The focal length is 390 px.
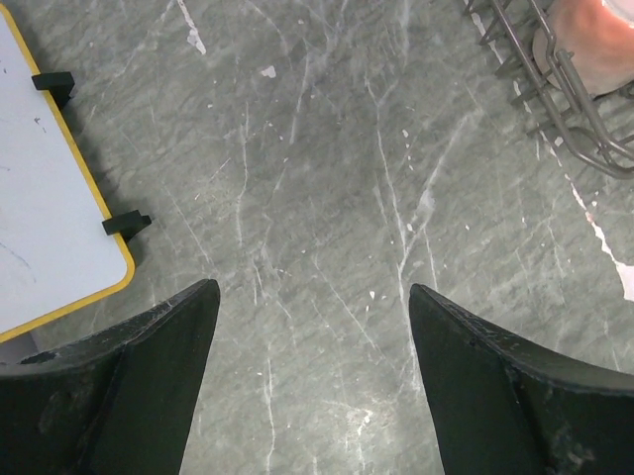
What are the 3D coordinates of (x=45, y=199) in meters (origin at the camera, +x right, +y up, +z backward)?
(-0.230, 0.035, -0.325)

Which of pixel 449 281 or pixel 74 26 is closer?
pixel 449 281

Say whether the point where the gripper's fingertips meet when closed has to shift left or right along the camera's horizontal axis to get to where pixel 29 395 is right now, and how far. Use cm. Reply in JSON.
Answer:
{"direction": "left", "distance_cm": 3.4}

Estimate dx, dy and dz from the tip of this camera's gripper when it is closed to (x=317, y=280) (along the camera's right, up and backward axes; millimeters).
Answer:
(0, -17, -199)

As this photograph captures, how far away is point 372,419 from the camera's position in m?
0.343

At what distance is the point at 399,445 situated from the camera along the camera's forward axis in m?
0.340

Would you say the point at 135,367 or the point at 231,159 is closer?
the point at 135,367

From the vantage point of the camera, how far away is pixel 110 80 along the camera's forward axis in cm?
37.0

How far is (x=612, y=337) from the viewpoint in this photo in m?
0.321

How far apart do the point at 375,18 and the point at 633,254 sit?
11.75 inches

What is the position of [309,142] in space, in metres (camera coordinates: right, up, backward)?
(-0.006, 0.087, -0.349)

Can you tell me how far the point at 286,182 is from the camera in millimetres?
351

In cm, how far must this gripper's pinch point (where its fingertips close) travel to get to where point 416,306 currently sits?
3.8

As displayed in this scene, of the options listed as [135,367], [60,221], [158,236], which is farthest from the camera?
[158,236]

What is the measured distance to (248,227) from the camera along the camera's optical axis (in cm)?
35.5

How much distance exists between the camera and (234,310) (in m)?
0.357

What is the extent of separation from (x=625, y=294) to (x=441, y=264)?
0.499 ft

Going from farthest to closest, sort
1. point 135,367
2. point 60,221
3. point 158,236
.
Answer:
point 158,236 > point 60,221 > point 135,367

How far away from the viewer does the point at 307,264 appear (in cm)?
34.9

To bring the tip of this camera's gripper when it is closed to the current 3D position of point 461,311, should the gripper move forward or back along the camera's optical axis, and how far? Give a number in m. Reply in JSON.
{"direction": "back", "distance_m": 0.023}

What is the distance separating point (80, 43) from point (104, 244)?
0.675ft

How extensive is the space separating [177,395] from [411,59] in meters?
0.333

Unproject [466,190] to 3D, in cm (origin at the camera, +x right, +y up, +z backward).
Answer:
(13.0, 4.3, -33.4)

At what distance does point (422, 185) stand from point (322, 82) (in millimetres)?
129

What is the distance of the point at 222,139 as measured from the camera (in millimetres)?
358

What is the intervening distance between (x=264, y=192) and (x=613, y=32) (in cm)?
27.2
